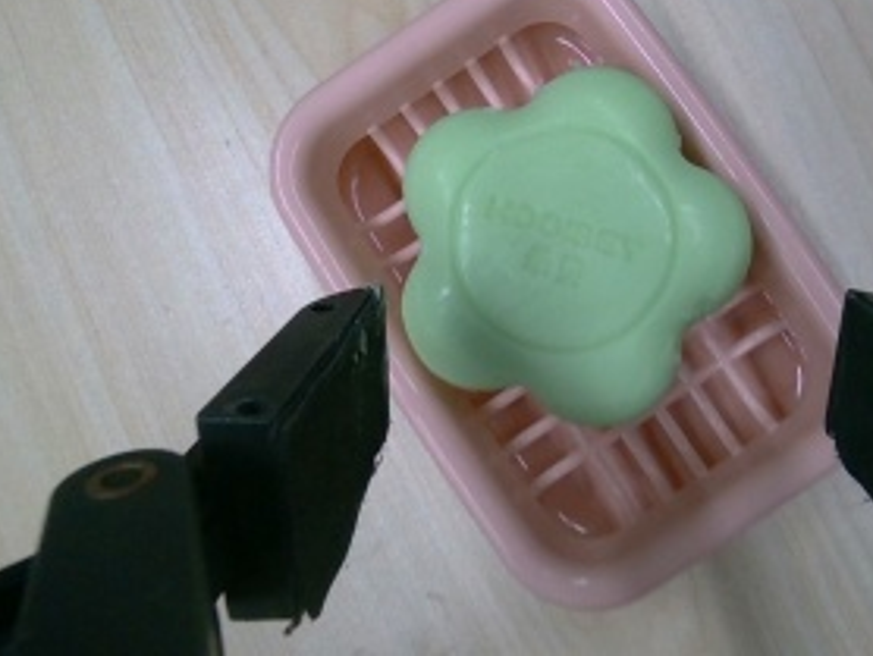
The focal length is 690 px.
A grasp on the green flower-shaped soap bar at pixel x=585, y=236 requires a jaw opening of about 58 mm.
